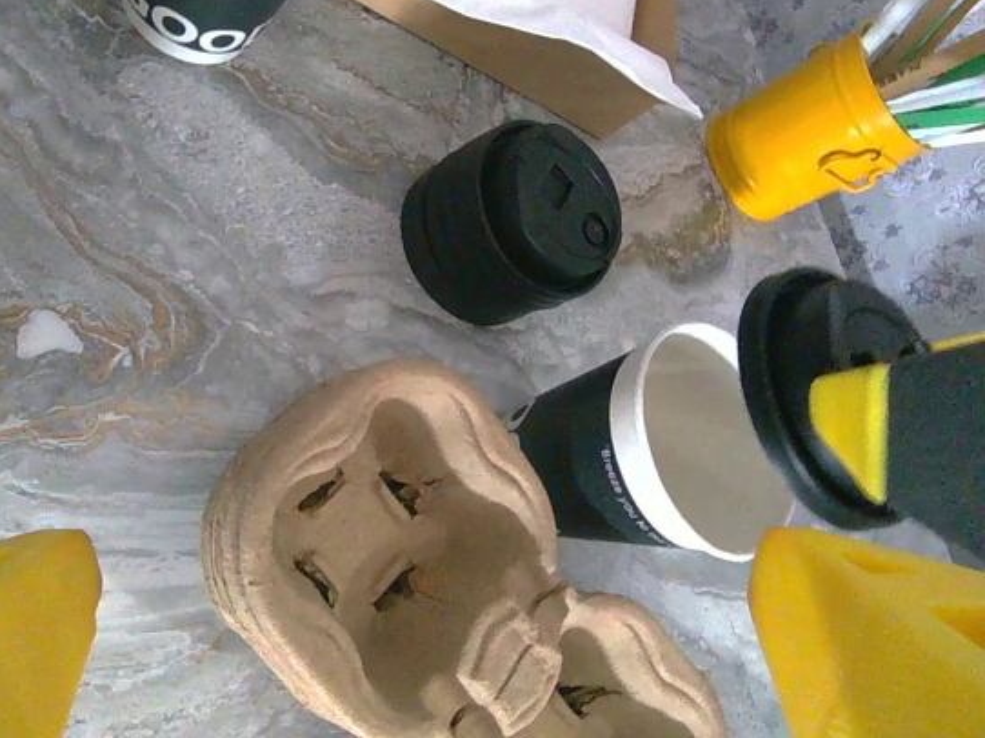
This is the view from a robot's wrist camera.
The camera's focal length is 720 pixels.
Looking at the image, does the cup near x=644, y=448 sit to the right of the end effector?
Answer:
yes
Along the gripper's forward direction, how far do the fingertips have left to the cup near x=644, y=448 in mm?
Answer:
127 millimetres
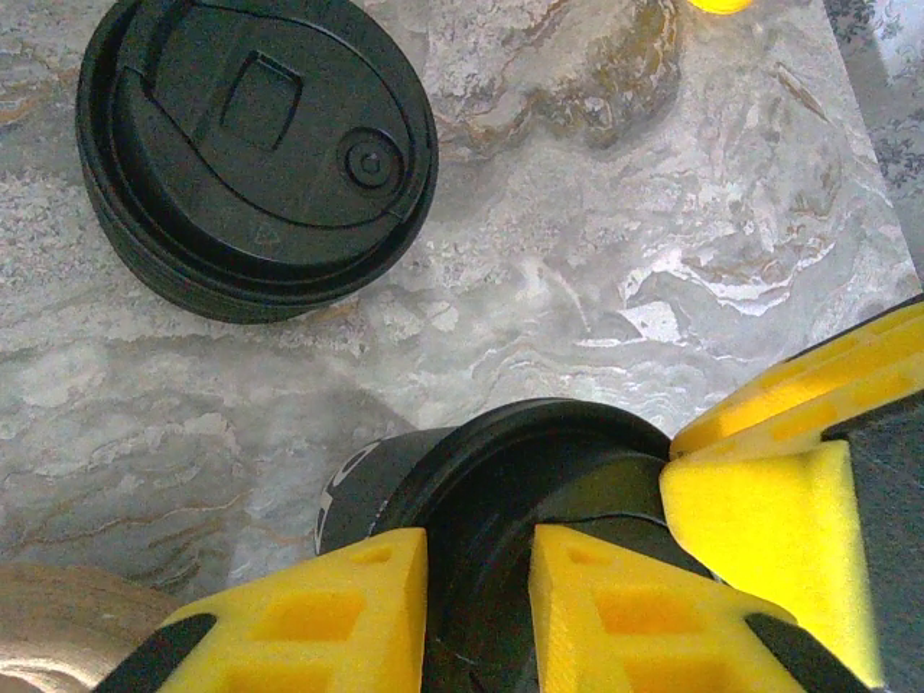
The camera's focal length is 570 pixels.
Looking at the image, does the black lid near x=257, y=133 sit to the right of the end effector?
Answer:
no
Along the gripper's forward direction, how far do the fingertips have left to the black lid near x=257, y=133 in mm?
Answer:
73 millimetres
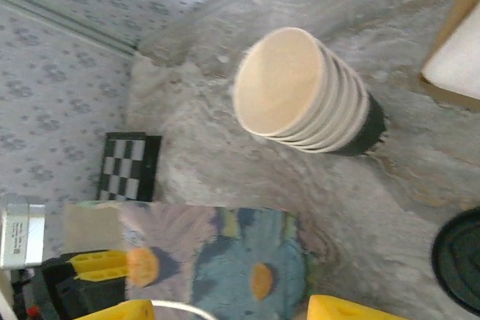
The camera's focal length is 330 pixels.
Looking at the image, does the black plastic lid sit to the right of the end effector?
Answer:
yes
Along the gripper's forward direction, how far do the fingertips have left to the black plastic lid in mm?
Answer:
138 millimetres
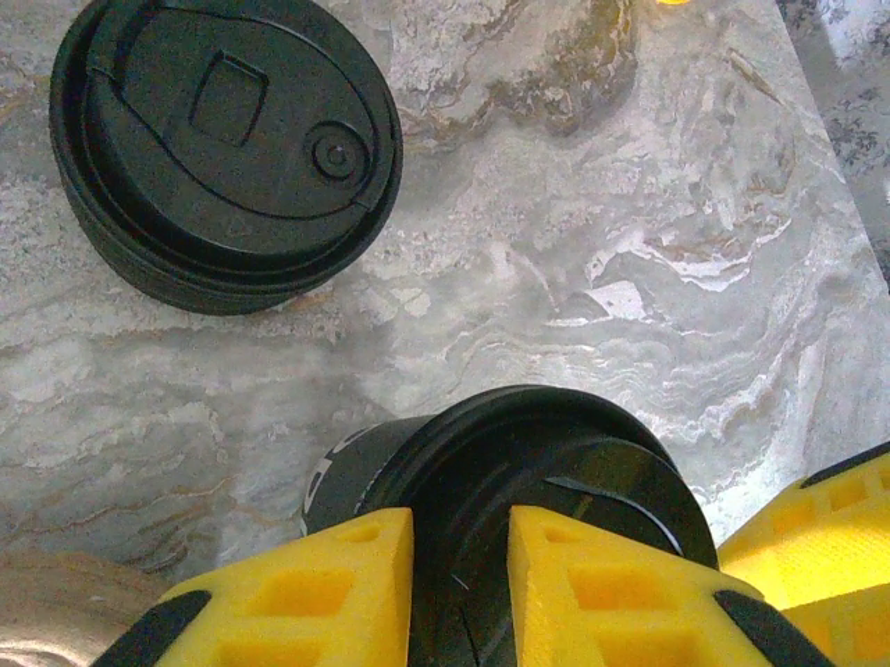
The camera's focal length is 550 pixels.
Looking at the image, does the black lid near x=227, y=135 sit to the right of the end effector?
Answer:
no
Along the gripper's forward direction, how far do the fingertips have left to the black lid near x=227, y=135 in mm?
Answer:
72 millimetres
